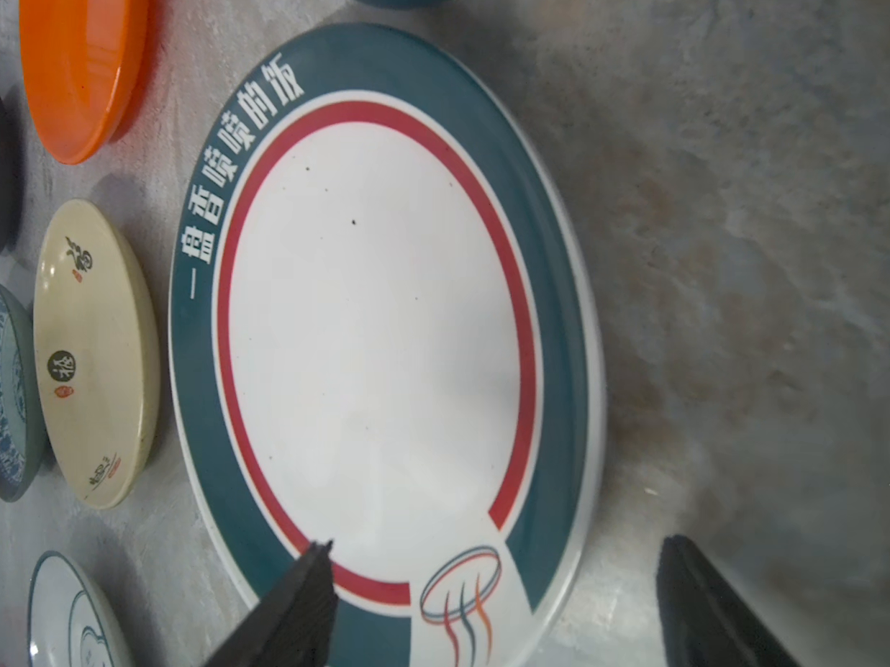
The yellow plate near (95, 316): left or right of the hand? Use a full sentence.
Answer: To center on the yellow plate near (95, 316), the arm must translate left.
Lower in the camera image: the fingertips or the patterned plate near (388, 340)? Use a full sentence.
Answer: The fingertips are lower in the camera image.
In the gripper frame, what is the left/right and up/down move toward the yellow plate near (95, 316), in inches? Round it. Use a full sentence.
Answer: Aligning the claw with the yellow plate near (95, 316) in the gripper's frame takes 9 in left and 2 in down.
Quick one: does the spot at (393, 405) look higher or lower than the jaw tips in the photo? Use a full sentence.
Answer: The spot at (393, 405) is higher in the photo.
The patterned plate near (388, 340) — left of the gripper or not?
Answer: yes
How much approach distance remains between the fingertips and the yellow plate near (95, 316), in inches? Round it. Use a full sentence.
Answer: Moving straight along its axis, the tool tip reaches the level of the yellow plate near (95, 316) after 8 in.
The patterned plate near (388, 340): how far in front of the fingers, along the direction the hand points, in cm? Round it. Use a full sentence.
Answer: Measured along the approach axis, the fingertips are short of the patterned plate near (388, 340) by 7 cm.
